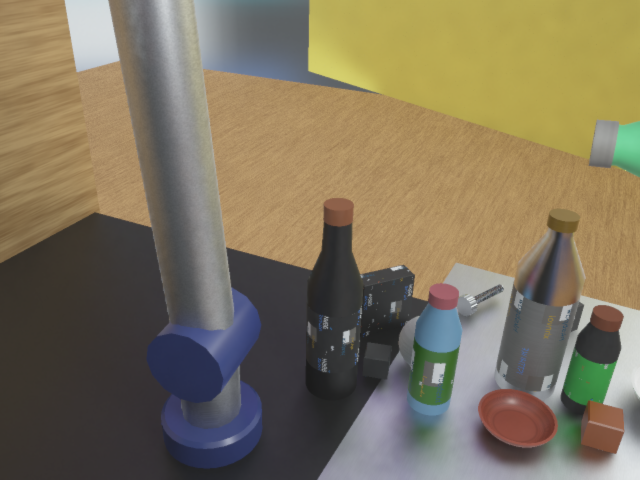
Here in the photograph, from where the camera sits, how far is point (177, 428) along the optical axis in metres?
0.593

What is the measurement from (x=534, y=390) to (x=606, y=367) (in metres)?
0.082

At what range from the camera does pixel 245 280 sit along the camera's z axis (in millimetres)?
896

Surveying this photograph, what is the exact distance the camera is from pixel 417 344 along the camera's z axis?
63.5 centimetres

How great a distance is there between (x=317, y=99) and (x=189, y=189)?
15.732 feet

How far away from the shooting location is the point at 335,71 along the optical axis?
571.9 cm

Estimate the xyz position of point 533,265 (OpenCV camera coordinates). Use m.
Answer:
(0.222, 0.027, 0.626)

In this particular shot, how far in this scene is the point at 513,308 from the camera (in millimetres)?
659

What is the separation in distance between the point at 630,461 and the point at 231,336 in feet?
1.396

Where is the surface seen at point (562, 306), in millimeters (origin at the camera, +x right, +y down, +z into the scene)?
(251, 69, 624)

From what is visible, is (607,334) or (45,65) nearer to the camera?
(607,334)

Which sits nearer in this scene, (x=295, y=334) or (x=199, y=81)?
(x=199, y=81)

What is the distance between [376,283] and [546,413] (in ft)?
0.791

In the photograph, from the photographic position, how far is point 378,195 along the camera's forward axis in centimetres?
342.5

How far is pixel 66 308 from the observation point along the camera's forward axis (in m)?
0.823

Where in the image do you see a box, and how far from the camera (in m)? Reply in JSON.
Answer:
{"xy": [386, 299], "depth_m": 0.770}

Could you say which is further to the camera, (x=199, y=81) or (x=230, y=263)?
(x=230, y=263)

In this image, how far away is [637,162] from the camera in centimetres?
37.1
